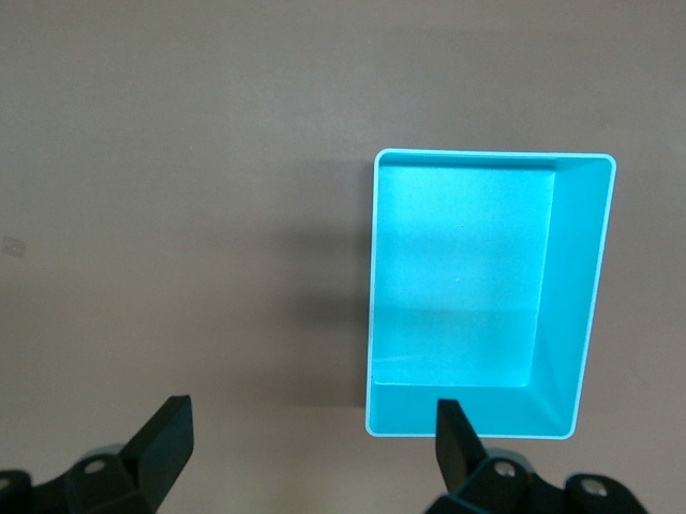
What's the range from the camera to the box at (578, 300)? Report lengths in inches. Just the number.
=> 18
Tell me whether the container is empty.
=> Yes, it is empty.
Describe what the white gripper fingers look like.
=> The gripper fingers are black, not white.
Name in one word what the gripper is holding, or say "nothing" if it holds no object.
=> Nothing
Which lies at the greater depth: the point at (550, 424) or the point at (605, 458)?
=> point at (605, 458)
